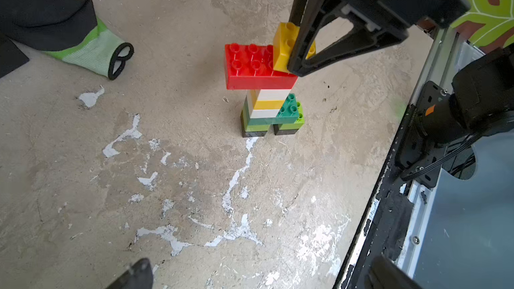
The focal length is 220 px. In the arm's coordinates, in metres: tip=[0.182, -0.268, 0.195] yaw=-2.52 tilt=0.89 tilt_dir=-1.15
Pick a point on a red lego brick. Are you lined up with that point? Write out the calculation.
Red lego brick: pixel (251, 73)
Spot straight below the gripper: (228, 254)
Offset right in the image ~ 0.000 m
Offset up in the image ~ 0.136 m
Image right, in the arm's axes = (cos(yaw), sin(yaw)) = (cos(-2.52), sin(-2.52)) = (-0.813, -0.582)
Image up, in the arm's axes = (-sin(yaw), cos(yaw)) = (0.582, -0.813)
Move = offset right * image right + offset up * image up = 0.000 * (-0.813, -0.582) + 0.136 * (0.582, -0.813) = (0.079, -0.111) m
New position = tip + move = (0.182, -0.268) + (0.079, -0.111) = (0.261, -0.379) m
Distance to move = sqrt(0.079**2 + (-0.111)**2) = 0.136 m
Lined up (within 0.02 m)? 0.136 >= 0.02, so no
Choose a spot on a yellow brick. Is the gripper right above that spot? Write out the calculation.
Yellow brick: pixel (286, 32)
Spot straight below the gripper: (228, 254)
Offset right in the image ~ 0.024 m
Offset up in the image ~ 0.157 m
Image right, in the arm's axes = (cos(yaw), sin(yaw)) = (cos(-2.52), sin(-2.52)) = (-0.813, -0.582)
Image up, in the arm's axes = (-sin(yaw), cos(yaw)) = (0.582, -0.813)
Move = offset right * image right + offset up * image up = 0.024 * (-0.813, -0.582) + 0.157 * (0.582, -0.813) = (0.072, -0.142) m
New position = tip + move = (0.182, -0.268) + (0.072, -0.142) = (0.254, -0.410) m
Distance to move = sqrt(0.072**2 + (-0.142)**2) = 0.159 m
Lined up (within 0.02 m)? 0.159 >= 0.02, so no
